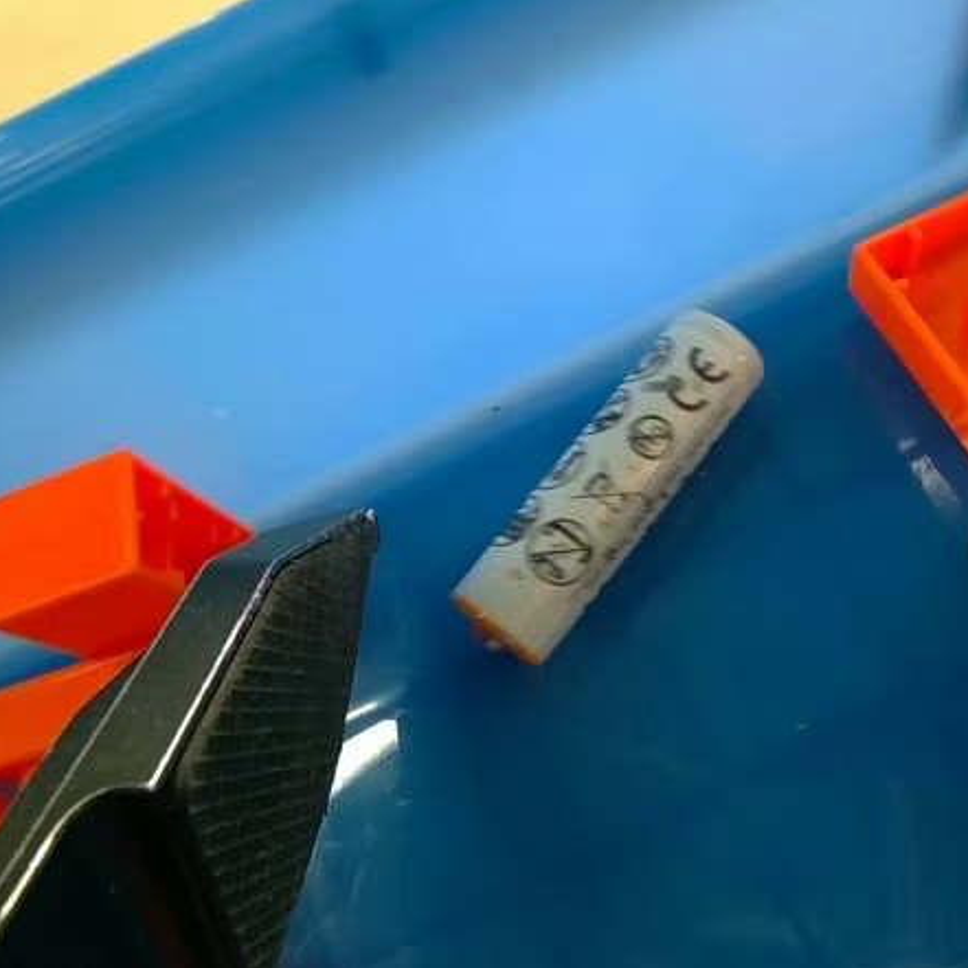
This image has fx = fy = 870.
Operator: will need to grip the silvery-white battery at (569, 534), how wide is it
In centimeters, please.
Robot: 1.4 centimeters.
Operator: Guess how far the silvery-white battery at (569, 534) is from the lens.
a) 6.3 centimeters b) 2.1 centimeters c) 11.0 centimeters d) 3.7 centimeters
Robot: c
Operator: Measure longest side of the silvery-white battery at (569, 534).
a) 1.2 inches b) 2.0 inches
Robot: b
